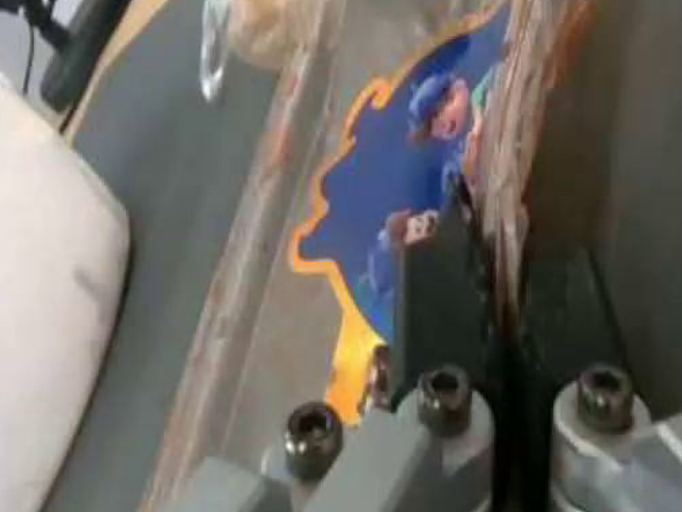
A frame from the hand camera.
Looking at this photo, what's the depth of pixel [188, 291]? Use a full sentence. Looking through the camera, pixel [188, 291] is about 286 mm away.
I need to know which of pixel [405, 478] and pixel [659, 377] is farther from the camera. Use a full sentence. Of the pair pixel [405, 478] and pixel [659, 377], the one farther out is pixel [659, 377].
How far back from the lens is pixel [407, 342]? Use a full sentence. In camera coordinates, pixel [407, 342] has a depth of 104 mm.
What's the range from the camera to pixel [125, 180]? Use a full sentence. The estimated depth of pixel [125, 180] from the camera is 437 mm.
